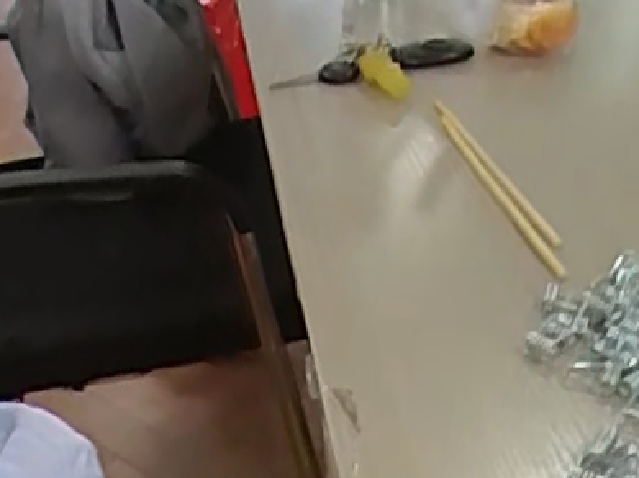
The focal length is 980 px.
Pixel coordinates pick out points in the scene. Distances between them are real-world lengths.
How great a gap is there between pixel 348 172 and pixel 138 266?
517 millimetres

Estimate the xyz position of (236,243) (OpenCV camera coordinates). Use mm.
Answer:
(-80, 4, 947)

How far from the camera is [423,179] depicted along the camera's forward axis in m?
0.579

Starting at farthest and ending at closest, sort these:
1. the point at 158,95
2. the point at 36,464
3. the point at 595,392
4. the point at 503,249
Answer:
the point at 158,95 > the point at 503,249 > the point at 595,392 > the point at 36,464

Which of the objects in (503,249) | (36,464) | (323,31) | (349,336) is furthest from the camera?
(323,31)

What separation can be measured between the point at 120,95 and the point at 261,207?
14.54 inches

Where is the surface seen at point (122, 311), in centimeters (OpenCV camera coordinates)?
(-22.5, 8.3, 111.7)

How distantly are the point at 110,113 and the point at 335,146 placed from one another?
23.82 inches

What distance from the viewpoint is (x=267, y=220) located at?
0.889 metres

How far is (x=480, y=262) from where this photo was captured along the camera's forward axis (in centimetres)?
55.9

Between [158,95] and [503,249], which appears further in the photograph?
[158,95]

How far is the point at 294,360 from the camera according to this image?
40.39 inches

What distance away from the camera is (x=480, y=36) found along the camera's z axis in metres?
0.717

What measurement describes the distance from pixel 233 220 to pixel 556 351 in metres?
0.532

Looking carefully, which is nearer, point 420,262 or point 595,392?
point 595,392

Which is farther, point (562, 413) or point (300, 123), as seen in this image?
point (300, 123)

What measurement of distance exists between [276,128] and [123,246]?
0.448m

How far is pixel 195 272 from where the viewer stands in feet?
3.348

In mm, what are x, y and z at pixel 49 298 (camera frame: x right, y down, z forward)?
(-320, 71, 1159)

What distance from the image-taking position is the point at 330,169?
61.1 cm

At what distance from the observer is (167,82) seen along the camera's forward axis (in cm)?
120.3

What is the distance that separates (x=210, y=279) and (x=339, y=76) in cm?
37.3

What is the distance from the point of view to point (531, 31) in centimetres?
67.7
